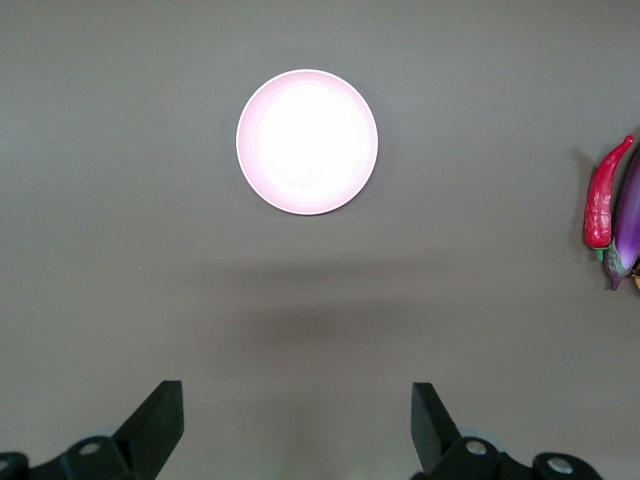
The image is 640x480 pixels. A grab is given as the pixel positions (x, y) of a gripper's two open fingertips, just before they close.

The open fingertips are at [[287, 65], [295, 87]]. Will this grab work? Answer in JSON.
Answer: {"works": true}

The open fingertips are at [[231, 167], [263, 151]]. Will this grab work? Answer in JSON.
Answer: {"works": true}

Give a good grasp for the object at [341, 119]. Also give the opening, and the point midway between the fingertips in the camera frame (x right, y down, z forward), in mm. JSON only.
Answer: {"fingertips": [[319, 156], [343, 208]], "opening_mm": 84, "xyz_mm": [12, -91, 571]}

